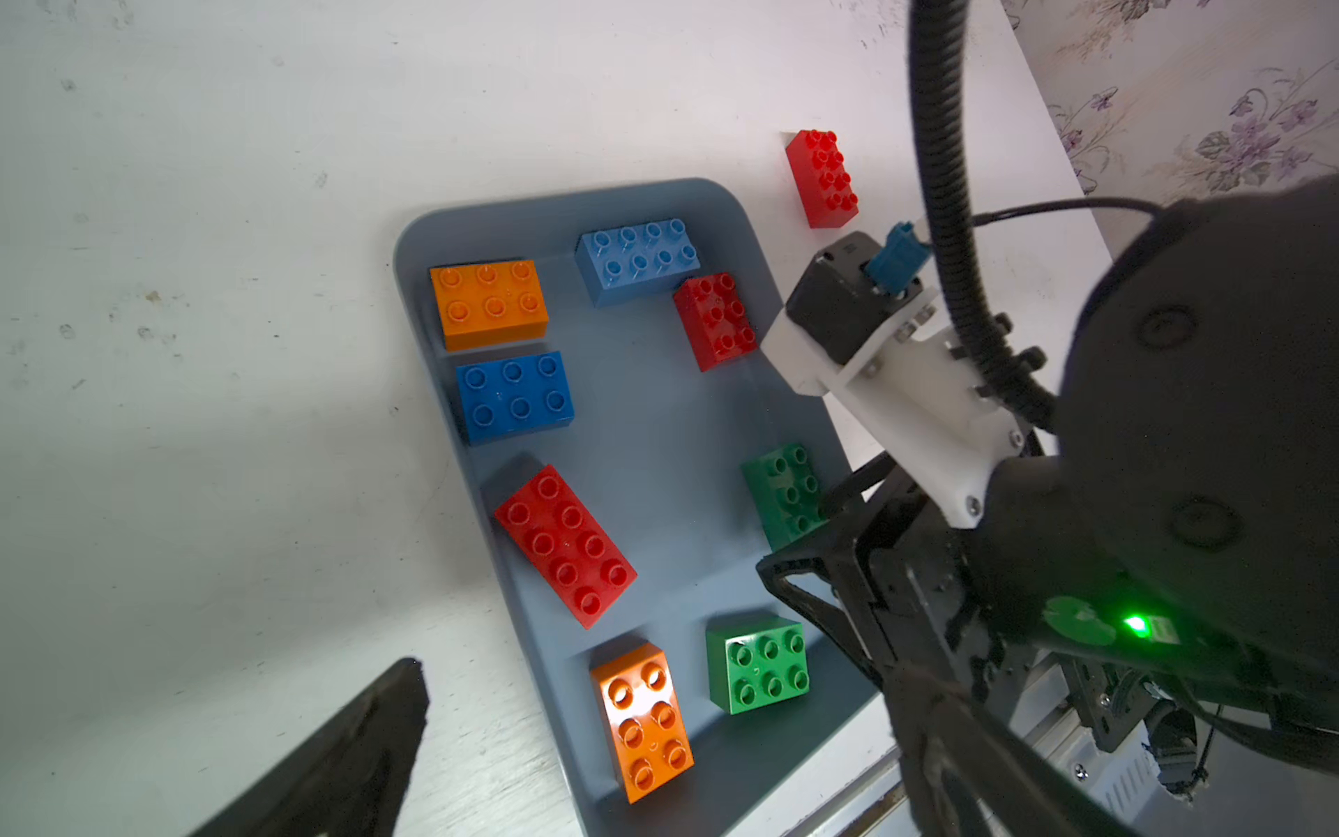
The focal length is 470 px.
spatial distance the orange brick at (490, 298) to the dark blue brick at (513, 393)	4 centimeters
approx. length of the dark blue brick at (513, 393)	5 centimeters
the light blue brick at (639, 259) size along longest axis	7 centimeters
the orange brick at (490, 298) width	5 centimeters
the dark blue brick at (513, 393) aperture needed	3 centimeters
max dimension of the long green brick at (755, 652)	5 centimeters
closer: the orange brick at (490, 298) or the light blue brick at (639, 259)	the orange brick
